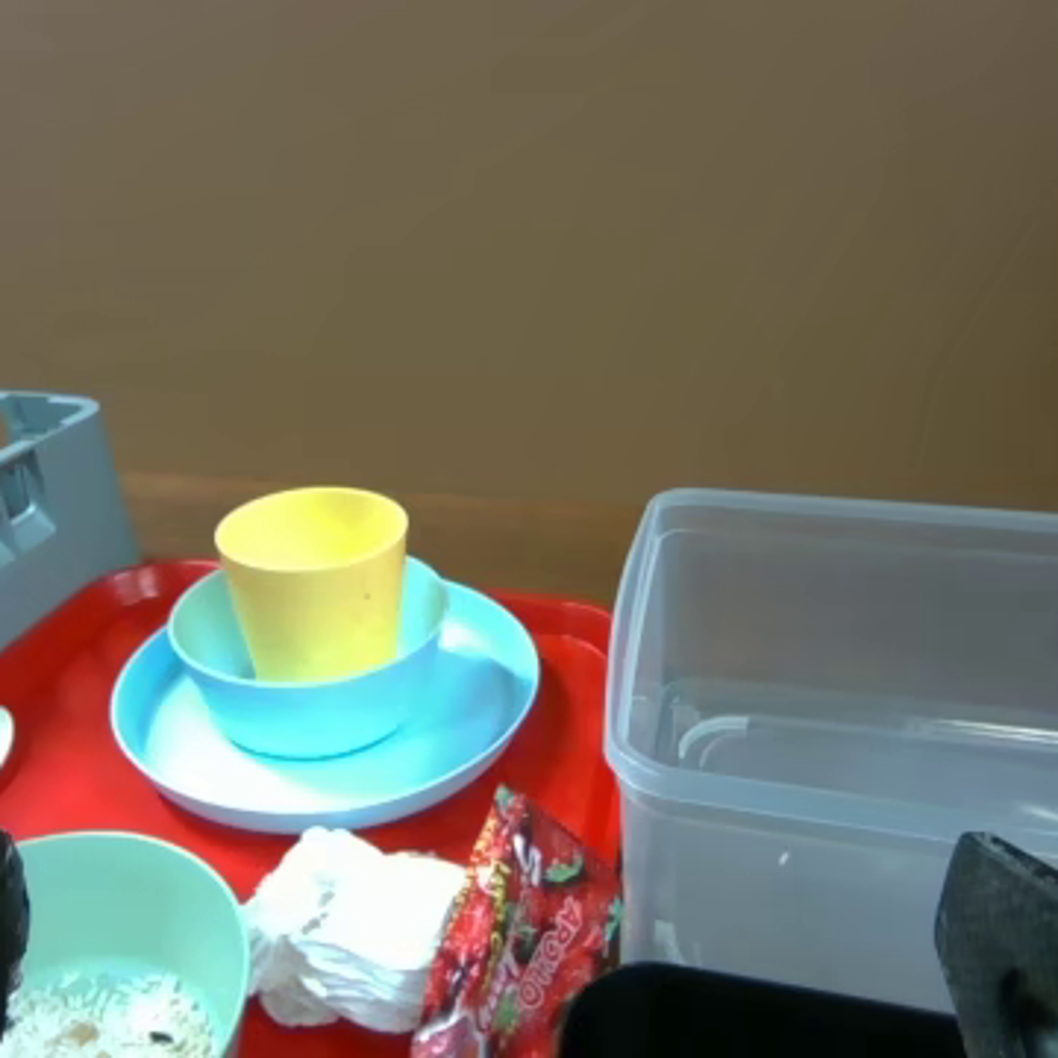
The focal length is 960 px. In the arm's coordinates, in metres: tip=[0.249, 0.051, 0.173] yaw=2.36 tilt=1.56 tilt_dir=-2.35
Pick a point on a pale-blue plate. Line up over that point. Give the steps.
Pale-blue plate: at (251, 792)
Going straight down, the gripper lands: below the image
Offset right in the image: about -0.094 m
Offset up in the image: about 0.221 m
Image right, in the arm's axes = (cos(yaw), sin(yaw)) = (cos(2.36), sin(2.36)) = (-0.710, 0.704)
Image up, in the arm's axes = (-sin(yaw), cos(yaw)) = (-0.704, -0.710)
Move = offset right * image right + offset up * image up = -0.094 * (-0.710, 0.704) + 0.221 * (-0.704, -0.710) = (-0.089, -0.223) m
Goal = tip + move = (0.249, 0.051) + (-0.089, -0.223) = (0.160, -0.172) m
Length of the move = sqrt((-0.089)^2 + (-0.223)^2) = 0.240 m
Lined up before moving (within 0.02 m)? 0.240 >= 0.02, so no
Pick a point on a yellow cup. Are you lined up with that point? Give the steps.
Yellow cup: at (310, 542)
Going straight down, the gripper lands: below the image
Offset right in the image: about -0.074 m
Offset up in the image: about 0.286 m
Image right, in the arm's axes = (cos(yaw), sin(yaw)) = (cos(2.36), sin(2.36)) = (-0.710, 0.704)
Image up, in the arm's axes = (-sin(yaw), cos(yaw)) = (-0.704, -0.710)
Move = offset right * image right + offset up * image up = -0.074 * (-0.710, 0.704) + 0.286 * (-0.704, -0.710) = (-0.149, -0.255) m
Goal = tip + move = (0.249, 0.051) + (-0.149, -0.255) = (0.100, -0.204) m
Length of the move = sqrt((-0.149)^2 + (-0.255)^2) = 0.295 m
Lined up (within 0.02 m)? 0.295 >= 0.02, so no
